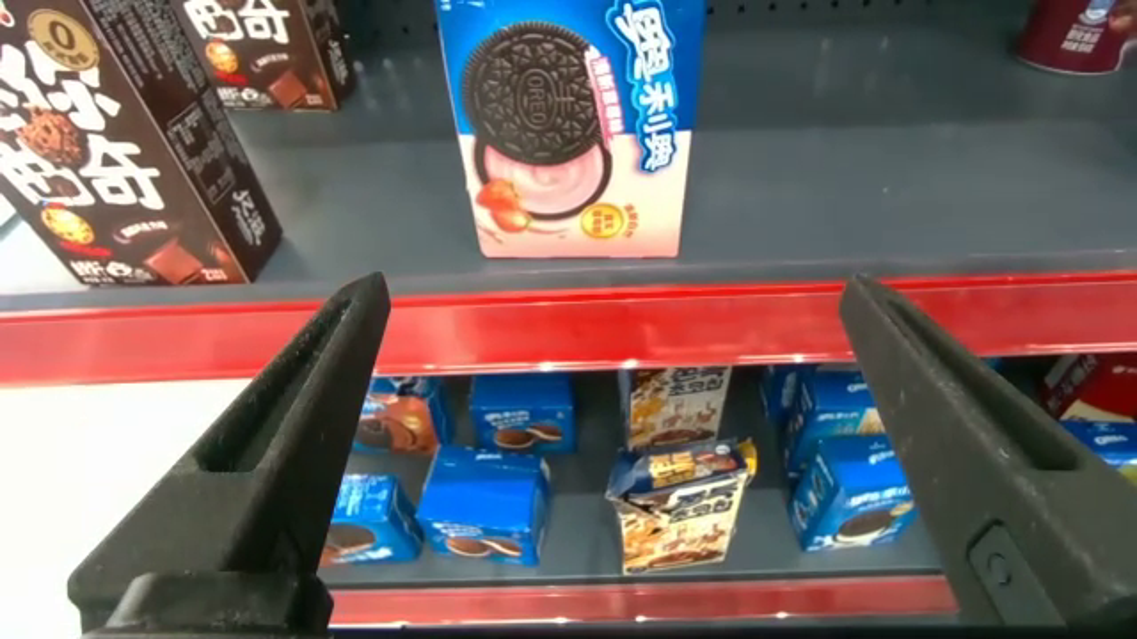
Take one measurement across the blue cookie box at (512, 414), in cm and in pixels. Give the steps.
Physical span ≈ 10.6 cm
Endpoints: (471, 416), (573, 412)
Apparent span = √((573 - 471)² + (416 - 412)²) = 102 px
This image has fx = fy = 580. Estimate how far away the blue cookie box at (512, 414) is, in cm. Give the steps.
Distance from the camera = focal length × physical span / apparent span = 580 × 10.6 / 102 = 60.3 cm
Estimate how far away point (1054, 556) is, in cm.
6.9
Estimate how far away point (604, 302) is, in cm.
26.2
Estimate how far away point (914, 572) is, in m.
0.55
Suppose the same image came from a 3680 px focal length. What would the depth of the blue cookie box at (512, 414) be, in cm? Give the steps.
Distance from the camera = focal length × physical span / apparent span = 3680 × 10.6 / 102 = 382.4 cm
